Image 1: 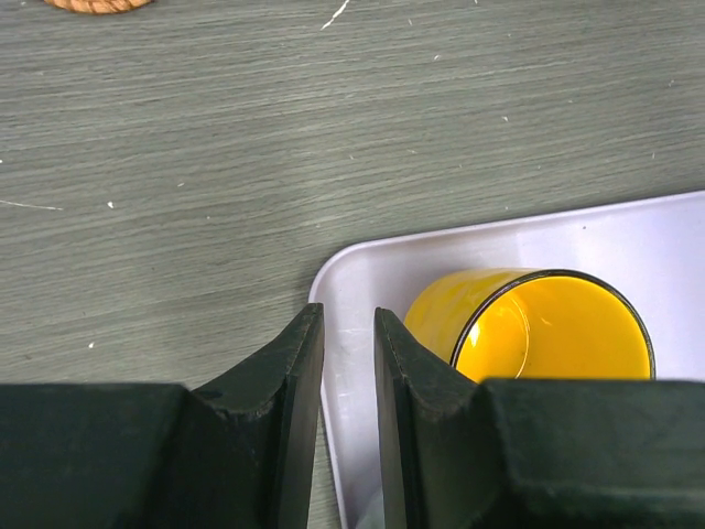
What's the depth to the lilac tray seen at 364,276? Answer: approximately 9.4 inches
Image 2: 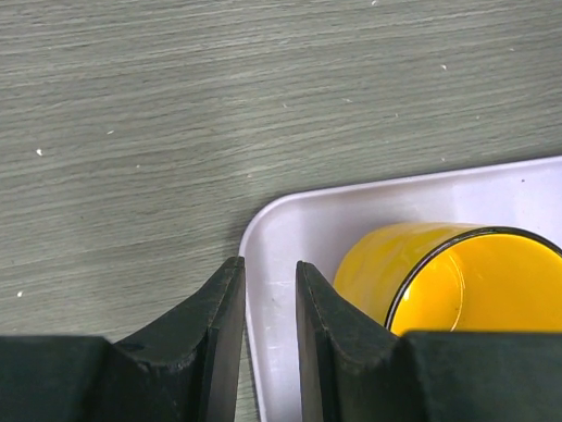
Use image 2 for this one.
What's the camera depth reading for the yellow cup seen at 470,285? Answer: approximately 9.0 inches
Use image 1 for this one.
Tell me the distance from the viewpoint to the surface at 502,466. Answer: approximately 1.4 inches
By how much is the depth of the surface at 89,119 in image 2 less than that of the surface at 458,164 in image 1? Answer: 1.3 inches
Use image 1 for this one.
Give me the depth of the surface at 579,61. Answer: approximately 10.3 inches
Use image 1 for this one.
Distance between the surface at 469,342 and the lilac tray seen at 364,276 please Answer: approximately 2.7 inches
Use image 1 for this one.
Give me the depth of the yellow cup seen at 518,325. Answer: approximately 9.6 inches
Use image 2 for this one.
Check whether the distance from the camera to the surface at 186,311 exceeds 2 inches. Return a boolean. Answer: true
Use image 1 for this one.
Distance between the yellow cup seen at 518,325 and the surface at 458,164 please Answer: approximately 3.9 inches
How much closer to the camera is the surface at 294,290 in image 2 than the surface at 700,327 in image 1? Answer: 1.7 inches
